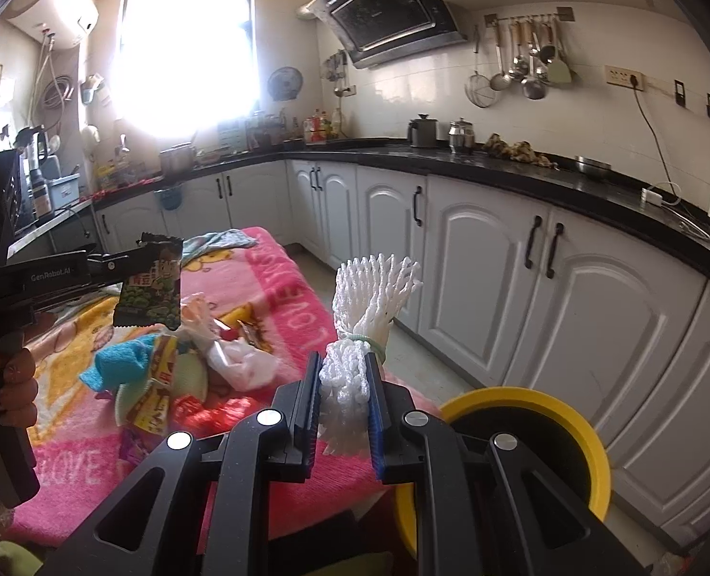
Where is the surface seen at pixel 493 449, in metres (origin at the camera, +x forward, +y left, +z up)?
(0.062, -0.037, -0.042)

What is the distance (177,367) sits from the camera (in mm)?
297

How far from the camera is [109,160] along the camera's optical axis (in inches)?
55.98

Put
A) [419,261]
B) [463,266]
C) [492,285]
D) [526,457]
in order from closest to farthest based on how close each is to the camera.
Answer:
1. [526,457]
2. [492,285]
3. [463,266]
4. [419,261]

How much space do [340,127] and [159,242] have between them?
2115 mm

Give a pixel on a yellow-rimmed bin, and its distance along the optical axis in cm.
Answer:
(521, 400), 33.1 cm

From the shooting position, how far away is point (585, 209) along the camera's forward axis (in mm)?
426

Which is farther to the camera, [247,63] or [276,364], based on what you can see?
[247,63]

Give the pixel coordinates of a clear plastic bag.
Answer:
(239, 358)

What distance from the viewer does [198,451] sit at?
0.061 m

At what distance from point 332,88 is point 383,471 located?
2.522m

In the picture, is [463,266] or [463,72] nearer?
[463,266]

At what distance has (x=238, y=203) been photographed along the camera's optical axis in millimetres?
1687

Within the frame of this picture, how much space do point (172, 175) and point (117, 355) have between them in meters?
1.618

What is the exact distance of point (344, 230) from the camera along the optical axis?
1.373 meters

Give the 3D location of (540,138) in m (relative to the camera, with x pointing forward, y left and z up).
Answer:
(0.885, -0.746, 0.595)

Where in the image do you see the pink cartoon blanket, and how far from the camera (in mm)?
[268, 272], 578 mm

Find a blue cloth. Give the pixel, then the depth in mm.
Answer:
(120, 363), 240 mm

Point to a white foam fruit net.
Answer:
[369, 301]

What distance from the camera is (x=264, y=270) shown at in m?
0.591

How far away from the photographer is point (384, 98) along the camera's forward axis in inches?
61.56

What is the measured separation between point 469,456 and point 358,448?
2.01 inches
